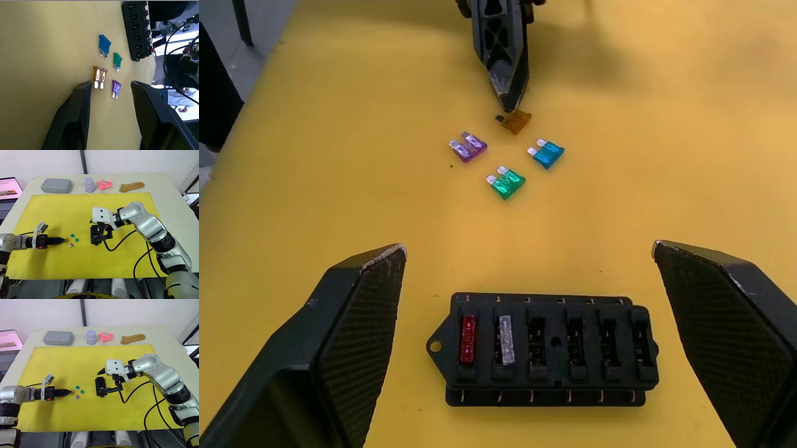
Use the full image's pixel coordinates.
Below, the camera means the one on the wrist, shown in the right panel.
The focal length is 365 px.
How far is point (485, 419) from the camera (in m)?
0.16
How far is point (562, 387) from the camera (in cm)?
14.9
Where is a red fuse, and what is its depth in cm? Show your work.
Position in the image: (468, 339)
Edges: (466, 363), (469, 316)
Apparent size = √((469 - 466)² + (363 - 316)²) = 47 px
Actual size ≈ 1.8 cm
Distance from the camera = focal length · actual size / apparent size = 365 · 1.8 / 47 = 14.0 cm
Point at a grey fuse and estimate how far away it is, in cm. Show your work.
Position in the image: (506, 339)
Edges: (504, 315), (509, 364)
Apparent size = √((509 - 504)² + (364 - 315)²) = 49 px
Actual size ≈ 1.9 cm
Distance from the camera = focal length · actual size / apparent size = 365 · 1.9 / 49 = 14.2 cm
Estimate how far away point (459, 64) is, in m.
0.25
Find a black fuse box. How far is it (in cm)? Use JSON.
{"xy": [546, 348], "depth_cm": 15.2}
